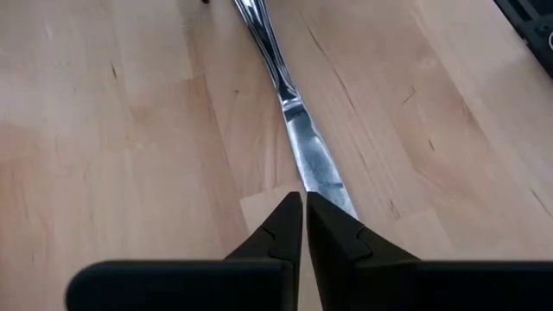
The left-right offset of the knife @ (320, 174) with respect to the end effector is 11 mm right.
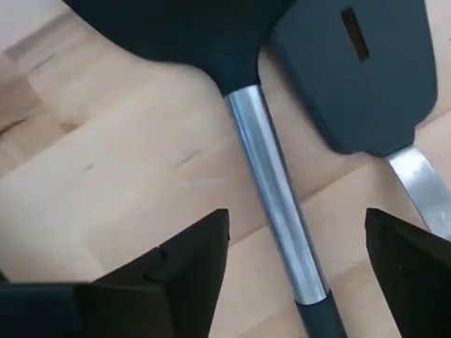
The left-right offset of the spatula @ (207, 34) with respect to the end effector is 41 mm left.
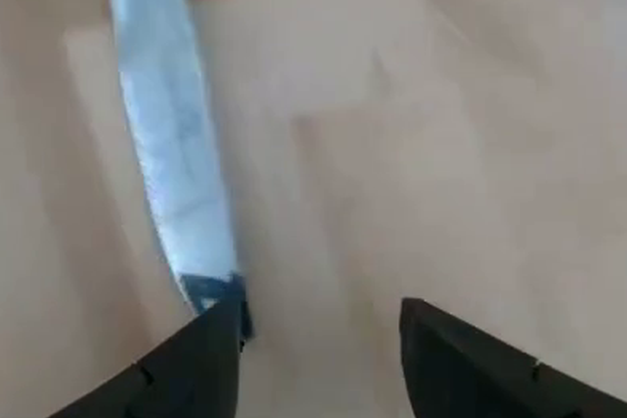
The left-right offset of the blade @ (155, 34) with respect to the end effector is 38 mm left.
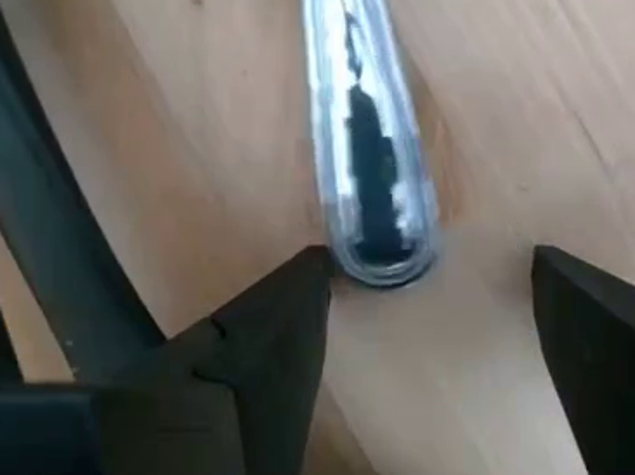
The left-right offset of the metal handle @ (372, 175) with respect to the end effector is 12 mm left.
